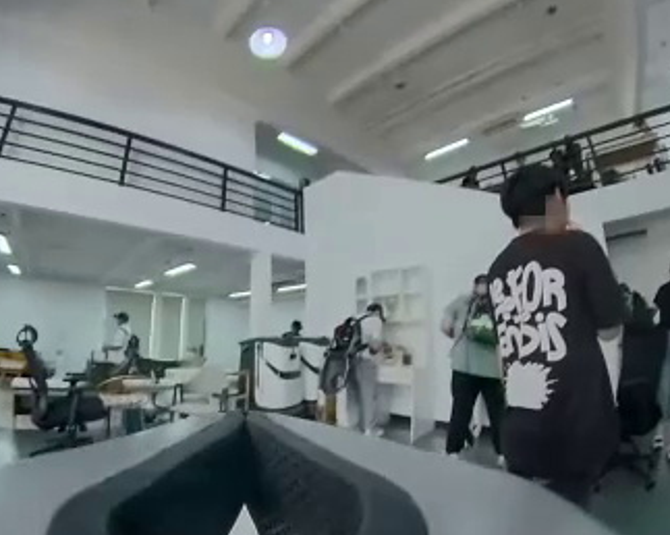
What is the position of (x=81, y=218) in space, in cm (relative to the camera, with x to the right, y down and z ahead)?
(-271.7, -54.3, 265.1)

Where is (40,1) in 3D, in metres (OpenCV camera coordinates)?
(-3.665, -3.715, 2.156)

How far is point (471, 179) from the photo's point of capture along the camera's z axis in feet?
17.05

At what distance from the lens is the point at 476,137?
708.9cm

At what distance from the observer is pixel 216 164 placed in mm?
4155

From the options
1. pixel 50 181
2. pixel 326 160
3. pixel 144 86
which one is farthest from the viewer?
pixel 326 160

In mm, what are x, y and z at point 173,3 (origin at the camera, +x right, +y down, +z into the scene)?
(-2197, -4082, 3424)

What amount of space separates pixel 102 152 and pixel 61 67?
4.587 feet

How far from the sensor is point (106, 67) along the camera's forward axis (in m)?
2.98

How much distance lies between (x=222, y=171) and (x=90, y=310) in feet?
15.36

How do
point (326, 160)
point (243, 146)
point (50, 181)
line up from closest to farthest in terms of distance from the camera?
1. point (50, 181)
2. point (243, 146)
3. point (326, 160)

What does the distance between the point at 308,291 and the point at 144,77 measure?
3947 mm

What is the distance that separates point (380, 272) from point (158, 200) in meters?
2.91

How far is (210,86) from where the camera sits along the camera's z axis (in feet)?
13.81

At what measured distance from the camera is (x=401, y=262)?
12.678ft

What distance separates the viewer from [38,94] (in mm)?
2328

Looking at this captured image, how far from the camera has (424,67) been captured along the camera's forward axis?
538.6 cm

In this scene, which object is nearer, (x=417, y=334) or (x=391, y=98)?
(x=417, y=334)

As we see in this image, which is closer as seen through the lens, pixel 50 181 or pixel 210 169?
pixel 50 181

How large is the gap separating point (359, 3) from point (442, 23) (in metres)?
1.44

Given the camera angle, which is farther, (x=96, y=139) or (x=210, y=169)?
(x=210, y=169)

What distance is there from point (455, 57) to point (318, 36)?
251.8 centimetres

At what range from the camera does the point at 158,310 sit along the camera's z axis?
6371 millimetres
